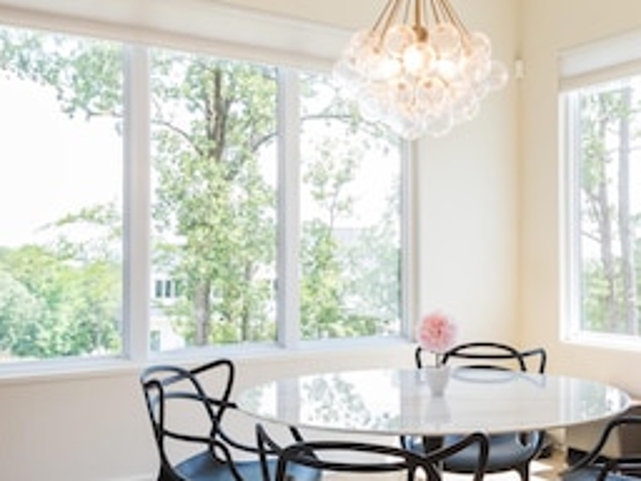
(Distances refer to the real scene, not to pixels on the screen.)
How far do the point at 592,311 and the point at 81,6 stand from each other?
310 cm

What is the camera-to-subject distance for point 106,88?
3979 millimetres

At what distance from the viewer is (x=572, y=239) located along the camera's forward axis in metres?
4.69

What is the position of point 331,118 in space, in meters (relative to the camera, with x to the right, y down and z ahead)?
(0.08, -0.66, 4.50)

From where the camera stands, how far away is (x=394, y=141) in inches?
186

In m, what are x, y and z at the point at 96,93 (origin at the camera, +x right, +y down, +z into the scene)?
(-1.01, -0.67, 3.96)

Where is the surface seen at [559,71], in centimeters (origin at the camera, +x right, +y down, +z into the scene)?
(143, -100, 468)

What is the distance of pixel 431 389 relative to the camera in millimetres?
2548

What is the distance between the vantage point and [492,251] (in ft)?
16.0

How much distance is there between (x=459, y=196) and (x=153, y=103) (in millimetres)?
1812

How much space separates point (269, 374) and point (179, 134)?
49.9 inches

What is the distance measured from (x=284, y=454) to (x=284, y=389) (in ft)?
3.08

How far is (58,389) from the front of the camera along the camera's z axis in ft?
12.1

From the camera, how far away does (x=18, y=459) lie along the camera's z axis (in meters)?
3.60

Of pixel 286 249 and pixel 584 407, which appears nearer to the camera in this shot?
pixel 584 407

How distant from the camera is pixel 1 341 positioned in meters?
3.72

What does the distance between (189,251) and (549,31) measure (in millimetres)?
2473

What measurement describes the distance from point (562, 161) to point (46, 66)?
9.16ft

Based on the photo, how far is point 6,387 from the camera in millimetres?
3578

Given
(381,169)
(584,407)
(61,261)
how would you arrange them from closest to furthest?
(584,407)
(61,261)
(381,169)

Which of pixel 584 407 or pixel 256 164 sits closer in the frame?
pixel 584 407

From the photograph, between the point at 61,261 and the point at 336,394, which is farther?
the point at 61,261

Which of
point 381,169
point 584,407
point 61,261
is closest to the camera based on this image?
point 584,407
